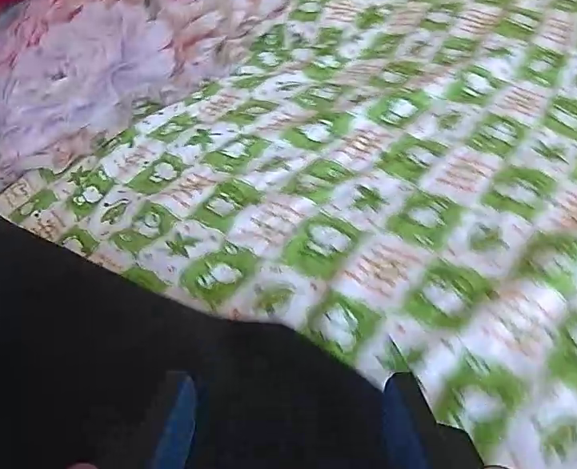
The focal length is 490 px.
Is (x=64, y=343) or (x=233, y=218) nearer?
(x=64, y=343)

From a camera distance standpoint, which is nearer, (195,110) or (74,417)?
(74,417)

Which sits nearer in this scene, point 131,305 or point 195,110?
point 131,305

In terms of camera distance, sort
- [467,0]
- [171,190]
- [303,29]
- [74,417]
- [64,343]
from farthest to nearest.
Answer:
[303,29] > [467,0] > [171,190] > [64,343] > [74,417]

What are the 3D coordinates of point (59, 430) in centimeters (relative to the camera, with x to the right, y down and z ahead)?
(-10.0, 8.5, 18.6)

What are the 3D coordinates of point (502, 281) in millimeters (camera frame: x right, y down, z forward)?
(108, 23, 232)

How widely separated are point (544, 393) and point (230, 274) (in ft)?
0.575

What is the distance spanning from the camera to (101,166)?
15.18 inches

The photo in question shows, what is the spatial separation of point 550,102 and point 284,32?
0.950 feet

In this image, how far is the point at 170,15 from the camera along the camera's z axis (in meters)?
0.469

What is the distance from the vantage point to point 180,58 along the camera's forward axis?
477 millimetres

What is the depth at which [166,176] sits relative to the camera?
0.362 meters

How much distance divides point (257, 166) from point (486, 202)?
0.158m

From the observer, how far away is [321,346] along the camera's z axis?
230 millimetres

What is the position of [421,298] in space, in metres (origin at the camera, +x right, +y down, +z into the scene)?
(0.065, 0.031, 0.235)

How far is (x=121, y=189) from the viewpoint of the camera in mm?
360

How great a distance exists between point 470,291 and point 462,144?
12.5cm

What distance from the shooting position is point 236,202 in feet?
1.057

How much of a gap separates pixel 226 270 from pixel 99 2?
1.196 feet

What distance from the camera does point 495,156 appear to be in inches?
11.82

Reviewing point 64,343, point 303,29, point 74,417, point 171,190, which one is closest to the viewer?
point 74,417

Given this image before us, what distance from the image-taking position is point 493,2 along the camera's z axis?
0.397 metres

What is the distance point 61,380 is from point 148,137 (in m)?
0.250
